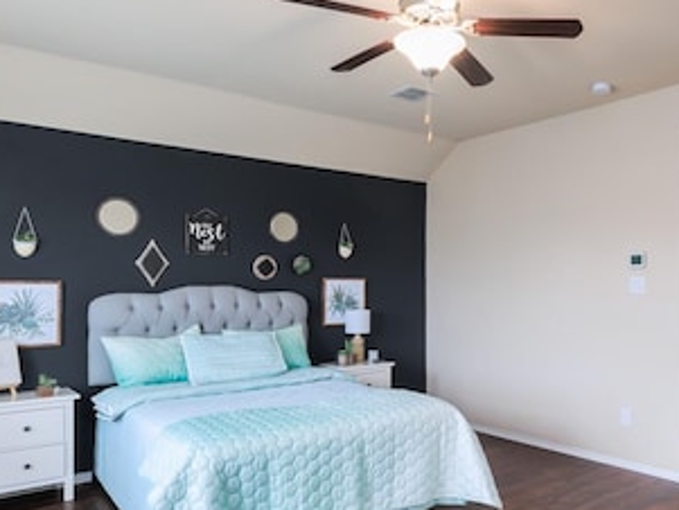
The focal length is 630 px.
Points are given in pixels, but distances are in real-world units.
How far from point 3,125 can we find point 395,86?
2.56m

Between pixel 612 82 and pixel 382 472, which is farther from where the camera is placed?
pixel 612 82

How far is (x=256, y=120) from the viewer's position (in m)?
5.16

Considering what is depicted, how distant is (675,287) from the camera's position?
3985 mm

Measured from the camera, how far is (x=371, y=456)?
11.1ft

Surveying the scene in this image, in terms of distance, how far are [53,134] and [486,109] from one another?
3053 millimetres

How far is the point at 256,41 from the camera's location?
384 centimetres

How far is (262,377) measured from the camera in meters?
4.57

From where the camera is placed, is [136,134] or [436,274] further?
[436,274]

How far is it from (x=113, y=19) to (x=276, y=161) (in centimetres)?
213

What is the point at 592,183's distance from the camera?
15.3ft

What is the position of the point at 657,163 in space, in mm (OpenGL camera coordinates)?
(2260, 659, -4148)

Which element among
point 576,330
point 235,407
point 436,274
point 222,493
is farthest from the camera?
point 436,274

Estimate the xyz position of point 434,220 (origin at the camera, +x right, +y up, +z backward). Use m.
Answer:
(1.00, 0.35, -6.38)

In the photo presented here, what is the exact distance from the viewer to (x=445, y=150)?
240 inches

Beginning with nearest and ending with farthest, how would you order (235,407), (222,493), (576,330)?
(222,493)
(235,407)
(576,330)

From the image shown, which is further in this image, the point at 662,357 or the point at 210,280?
the point at 210,280

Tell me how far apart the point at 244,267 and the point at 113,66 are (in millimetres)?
1784

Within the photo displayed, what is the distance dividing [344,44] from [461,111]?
5.07ft

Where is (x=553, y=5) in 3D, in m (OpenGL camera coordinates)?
(1.06, 1.22, -3.01)

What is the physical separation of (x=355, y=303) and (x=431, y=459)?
2.57 meters

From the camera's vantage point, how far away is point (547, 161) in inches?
200

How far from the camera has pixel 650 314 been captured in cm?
416
